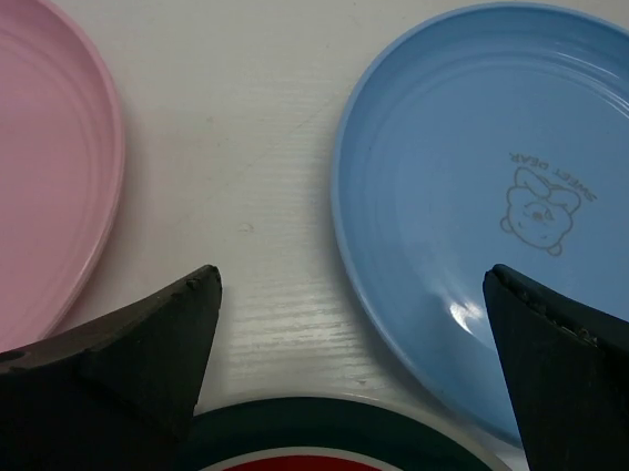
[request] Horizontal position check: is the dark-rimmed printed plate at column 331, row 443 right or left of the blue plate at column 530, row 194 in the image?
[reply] Left
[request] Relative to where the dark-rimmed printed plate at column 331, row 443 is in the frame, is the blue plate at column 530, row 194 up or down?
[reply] Up
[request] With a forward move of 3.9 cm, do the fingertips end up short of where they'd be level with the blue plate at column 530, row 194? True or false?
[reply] True
